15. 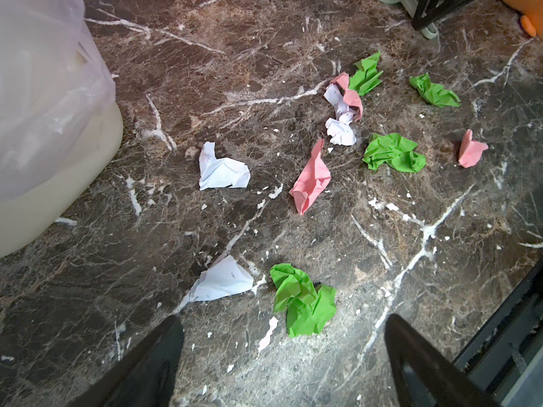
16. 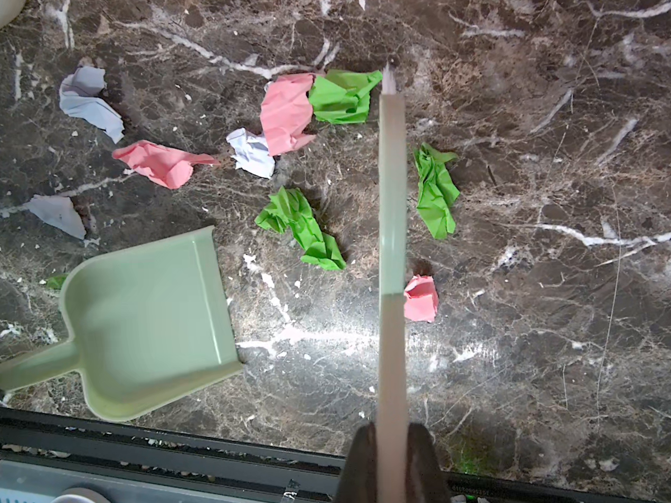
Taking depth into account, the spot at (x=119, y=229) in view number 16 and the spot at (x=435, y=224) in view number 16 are 29.9 centimeters apart.
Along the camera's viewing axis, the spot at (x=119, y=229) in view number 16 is 37.3 centimeters out.
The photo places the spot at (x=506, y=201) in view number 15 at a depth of 29.3 centimeters.
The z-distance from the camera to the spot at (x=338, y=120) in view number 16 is 29.5 centimeters.
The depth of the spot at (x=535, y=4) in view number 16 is 24.7 centimeters.
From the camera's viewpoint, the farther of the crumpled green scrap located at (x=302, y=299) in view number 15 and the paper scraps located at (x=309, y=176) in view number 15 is the paper scraps.
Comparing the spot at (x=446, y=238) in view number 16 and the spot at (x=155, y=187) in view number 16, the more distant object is the spot at (x=155, y=187) in view number 16.
